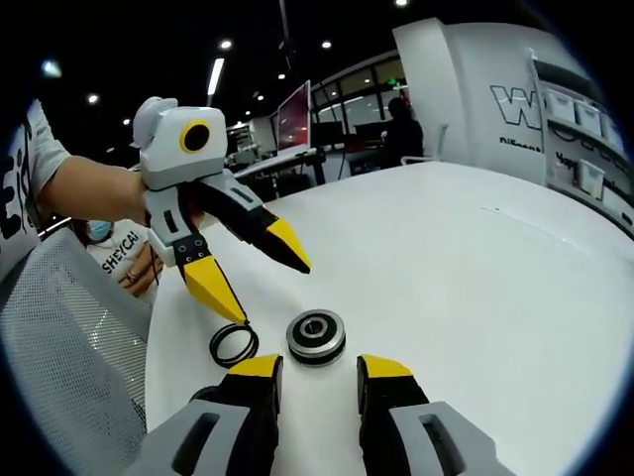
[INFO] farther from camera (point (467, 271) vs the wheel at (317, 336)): point (467, 271)
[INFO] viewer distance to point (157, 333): 17.3 cm
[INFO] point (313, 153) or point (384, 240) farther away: point (313, 153)
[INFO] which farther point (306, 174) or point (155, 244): point (306, 174)
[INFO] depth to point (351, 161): 188.4 cm
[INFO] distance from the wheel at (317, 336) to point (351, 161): 201.6 cm
